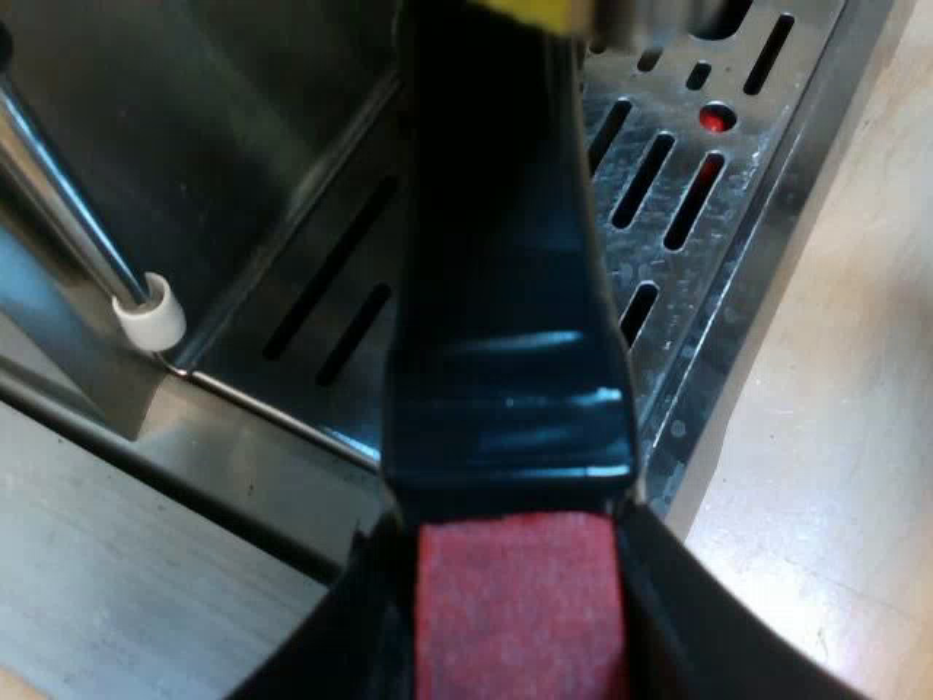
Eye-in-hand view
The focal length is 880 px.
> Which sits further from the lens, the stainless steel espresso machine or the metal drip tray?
metal drip tray
